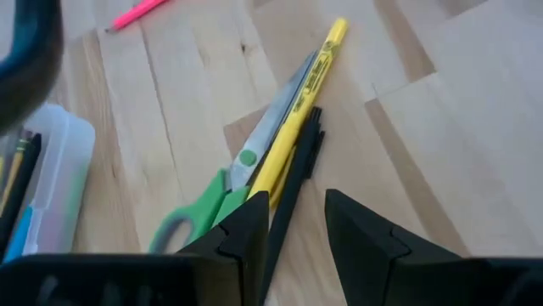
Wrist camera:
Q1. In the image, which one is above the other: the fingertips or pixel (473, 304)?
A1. the fingertips

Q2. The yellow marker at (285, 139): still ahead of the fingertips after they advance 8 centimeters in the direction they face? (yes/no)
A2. no

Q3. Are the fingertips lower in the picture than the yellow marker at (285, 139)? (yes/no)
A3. yes

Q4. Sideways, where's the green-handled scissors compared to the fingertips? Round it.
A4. left by 4 centimeters

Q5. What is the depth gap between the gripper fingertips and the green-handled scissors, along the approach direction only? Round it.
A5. about 6 centimeters

